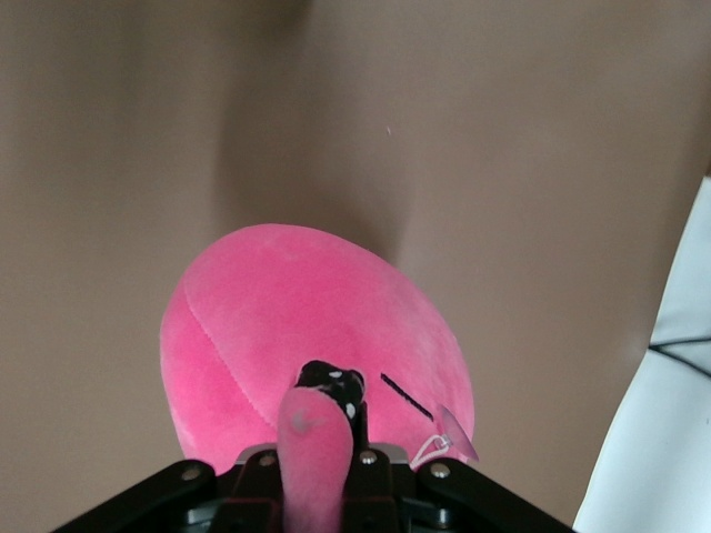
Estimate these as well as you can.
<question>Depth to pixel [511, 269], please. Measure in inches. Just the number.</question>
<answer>18.6</answer>
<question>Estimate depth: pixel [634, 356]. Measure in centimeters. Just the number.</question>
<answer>50.7</answer>
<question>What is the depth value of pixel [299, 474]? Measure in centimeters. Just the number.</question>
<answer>10.8</answer>
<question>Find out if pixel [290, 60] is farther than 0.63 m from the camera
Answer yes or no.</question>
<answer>No.</answer>
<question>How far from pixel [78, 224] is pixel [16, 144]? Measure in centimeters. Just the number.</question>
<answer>9.0</answer>
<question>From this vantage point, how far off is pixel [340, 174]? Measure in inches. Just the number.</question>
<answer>17.2</answer>
